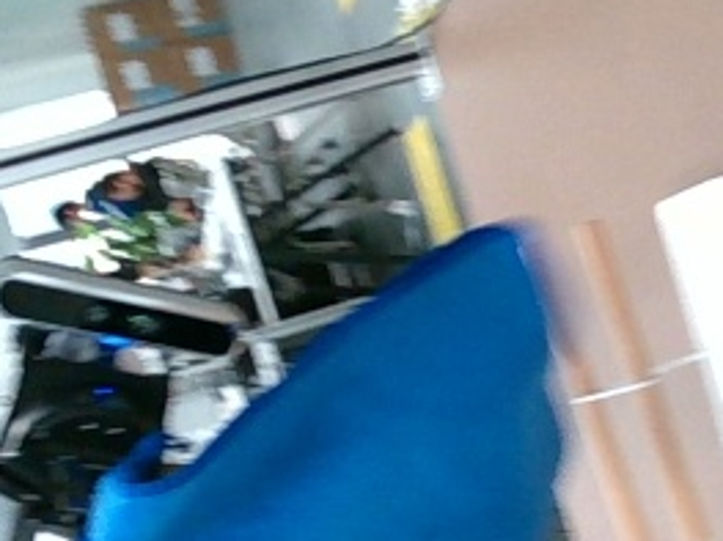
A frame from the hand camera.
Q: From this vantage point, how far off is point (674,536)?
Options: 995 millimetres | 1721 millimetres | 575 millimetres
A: 995 millimetres
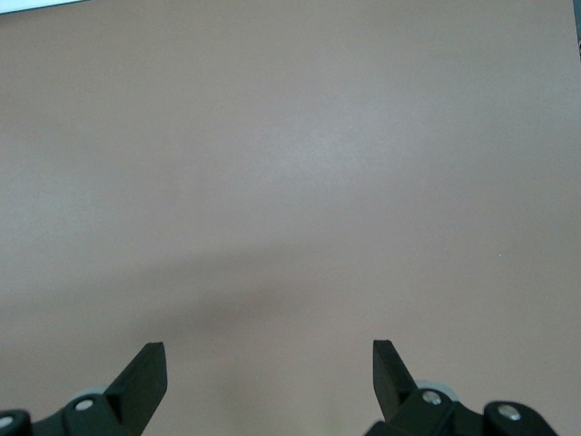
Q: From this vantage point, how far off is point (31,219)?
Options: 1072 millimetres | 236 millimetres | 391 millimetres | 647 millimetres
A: 647 millimetres
